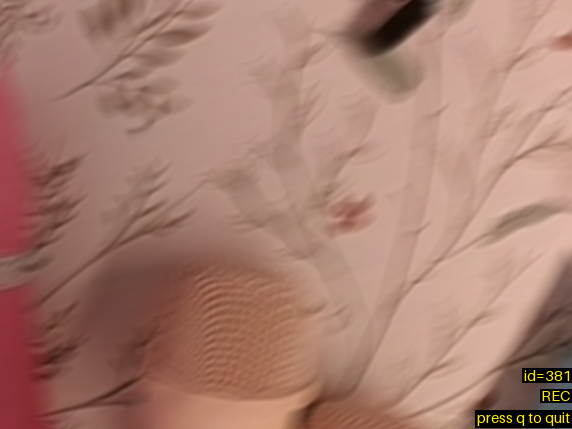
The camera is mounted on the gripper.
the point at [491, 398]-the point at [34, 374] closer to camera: point at [34, 374]
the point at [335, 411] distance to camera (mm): 171
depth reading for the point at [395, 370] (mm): 202
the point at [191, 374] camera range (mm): 152
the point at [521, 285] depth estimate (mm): 205
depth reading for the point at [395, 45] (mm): 196
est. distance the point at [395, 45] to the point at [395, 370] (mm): 104
